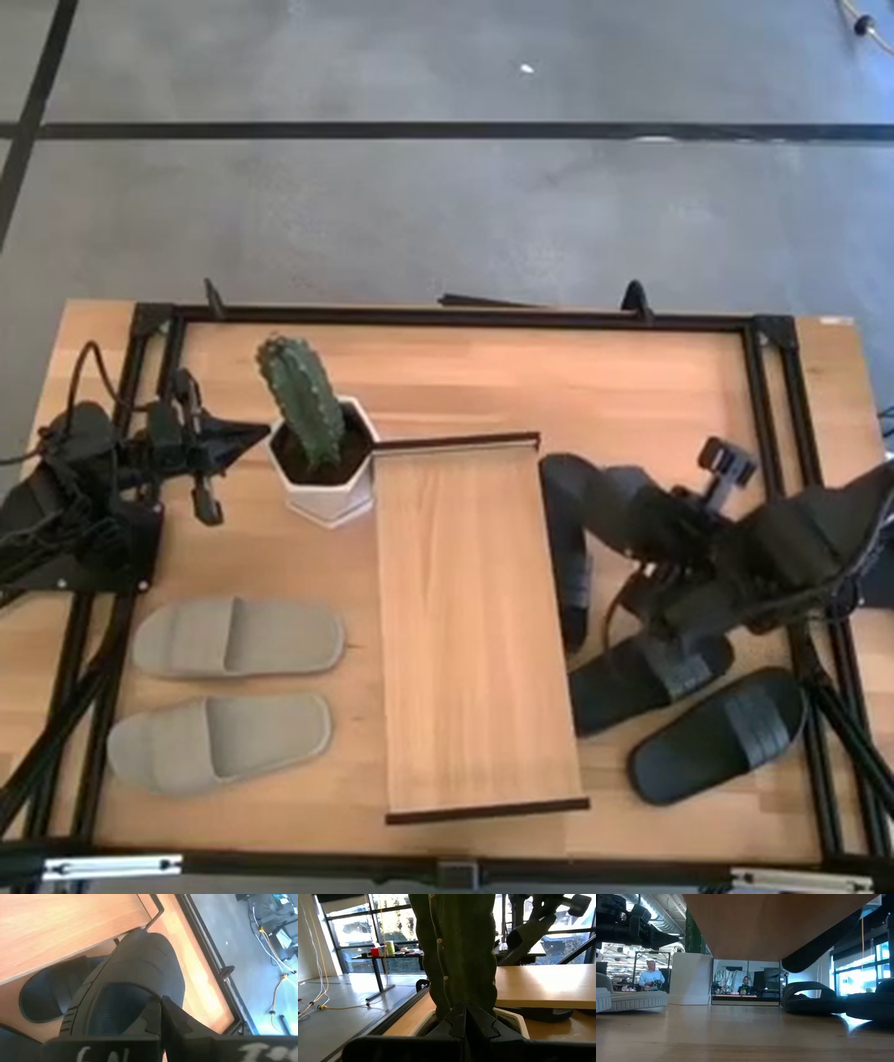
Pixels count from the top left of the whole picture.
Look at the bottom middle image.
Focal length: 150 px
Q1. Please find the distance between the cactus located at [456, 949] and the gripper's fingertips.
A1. The gap is 4.0 cm.

